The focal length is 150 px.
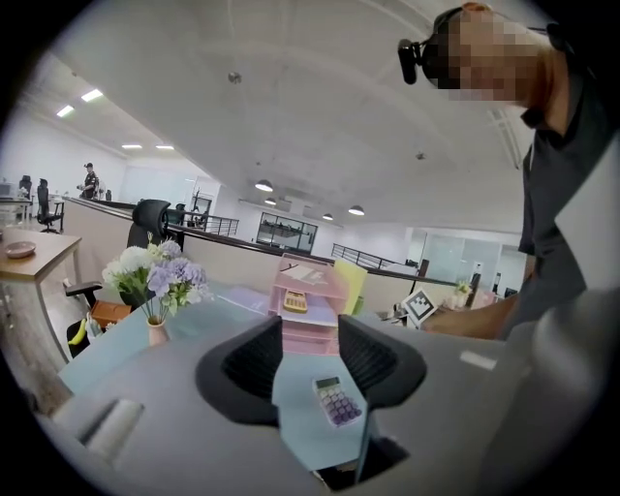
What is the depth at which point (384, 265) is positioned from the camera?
15.886 ft

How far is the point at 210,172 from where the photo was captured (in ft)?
10.379

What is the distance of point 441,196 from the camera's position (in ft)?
9.438

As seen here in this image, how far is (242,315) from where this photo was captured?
55.6 centimetres

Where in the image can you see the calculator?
(337, 401)

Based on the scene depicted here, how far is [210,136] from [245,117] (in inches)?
36.37

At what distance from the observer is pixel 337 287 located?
0.529m

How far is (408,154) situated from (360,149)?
114.8cm

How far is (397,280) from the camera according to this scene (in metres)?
1.107

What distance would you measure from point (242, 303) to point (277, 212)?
22.484 ft

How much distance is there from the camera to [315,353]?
454 millimetres

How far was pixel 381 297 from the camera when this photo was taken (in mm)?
1079

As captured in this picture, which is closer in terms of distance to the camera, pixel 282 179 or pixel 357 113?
pixel 357 113

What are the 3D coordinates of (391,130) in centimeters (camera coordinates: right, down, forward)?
(160.3, -234.3, 226.9)

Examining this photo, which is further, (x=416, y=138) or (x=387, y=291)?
(x=416, y=138)

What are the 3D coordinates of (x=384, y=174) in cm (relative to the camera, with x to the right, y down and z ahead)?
(211.3, -210.6, 380.3)

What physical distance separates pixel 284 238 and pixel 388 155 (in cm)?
571.2

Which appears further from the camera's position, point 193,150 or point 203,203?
point 203,203
